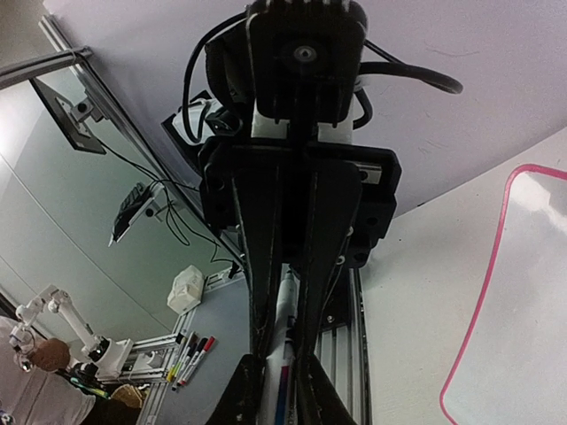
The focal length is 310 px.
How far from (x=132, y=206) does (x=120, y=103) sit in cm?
25.1

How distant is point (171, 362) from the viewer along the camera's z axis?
0.720 metres

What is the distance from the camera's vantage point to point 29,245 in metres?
1.515

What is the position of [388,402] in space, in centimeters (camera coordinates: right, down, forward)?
(15.8, 27.0, 35.7)

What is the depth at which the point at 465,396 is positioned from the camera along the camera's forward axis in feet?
0.812

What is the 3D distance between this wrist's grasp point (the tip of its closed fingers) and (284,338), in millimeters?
9

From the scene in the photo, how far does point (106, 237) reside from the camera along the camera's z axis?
1.366 meters

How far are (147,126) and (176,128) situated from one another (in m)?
0.277

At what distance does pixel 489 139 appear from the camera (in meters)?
0.554

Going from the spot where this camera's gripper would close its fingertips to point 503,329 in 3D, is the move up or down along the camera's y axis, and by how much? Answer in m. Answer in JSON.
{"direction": "down", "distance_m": 0.056}

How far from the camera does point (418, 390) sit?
343mm

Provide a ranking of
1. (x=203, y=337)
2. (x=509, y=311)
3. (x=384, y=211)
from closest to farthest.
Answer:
(x=384, y=211) < (x=509, y=311) < (x=203, y=337)

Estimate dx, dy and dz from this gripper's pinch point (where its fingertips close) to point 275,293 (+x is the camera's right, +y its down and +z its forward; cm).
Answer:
(-0.3, -2.2, 1.3)

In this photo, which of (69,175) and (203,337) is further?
(69,175)

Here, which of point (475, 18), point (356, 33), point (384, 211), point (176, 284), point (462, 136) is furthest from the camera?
point (176, 284)

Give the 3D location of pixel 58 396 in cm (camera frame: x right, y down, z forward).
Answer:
(-69.9, 58.6, 67.5)

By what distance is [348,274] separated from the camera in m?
0.605

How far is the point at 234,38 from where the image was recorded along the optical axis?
0.523 ft

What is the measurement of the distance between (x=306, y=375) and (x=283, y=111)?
0.089 meters

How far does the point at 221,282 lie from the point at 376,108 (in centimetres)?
65.9

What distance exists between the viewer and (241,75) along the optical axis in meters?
0.177

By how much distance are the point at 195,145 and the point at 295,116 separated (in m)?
0.362

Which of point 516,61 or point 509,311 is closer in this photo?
point 509,311

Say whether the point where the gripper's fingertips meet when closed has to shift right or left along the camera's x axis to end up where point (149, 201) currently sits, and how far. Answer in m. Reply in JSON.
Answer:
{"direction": "left", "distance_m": 0.296}

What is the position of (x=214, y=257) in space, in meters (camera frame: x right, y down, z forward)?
(-0.183, 0.130, 0.877)

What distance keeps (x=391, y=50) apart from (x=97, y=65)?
2.119 ft

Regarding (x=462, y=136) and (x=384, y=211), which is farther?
(x=462, y=136)
